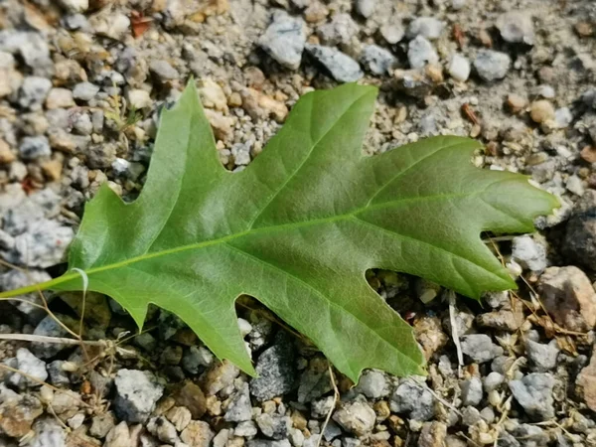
distance camera the spot at column 166, row 28
(Unit: metres)
=> 0.283 metres
Of the two, the spot at column 570, row 18 and the leaf midrib, which one is farther back?
=> The spot at column 570, row 18
Please determine how far apart the gray pebble at column 274, row 371 and the brown pebble at column 192, row 399 are. (Unit: metres)
=> 0.022 metres
What distance separates the spot at column 511, row 145 from the leaf midrib at column 266, row 230? (Unit: metres)
=> 0.076 metres
In this picture, how far from the camera is the gray pebble at column 274, row 371? (Unit: metres)
=> 0.257 metres
how far away is the brown pebble at column 192, row 399 from the camera in this shot
(Unit: metres)
=> 0.253 metres
Work out how far the spot at column 468, row 249 is from the camera's viewpoint. (Unit: metres)
=> 0.247 metres
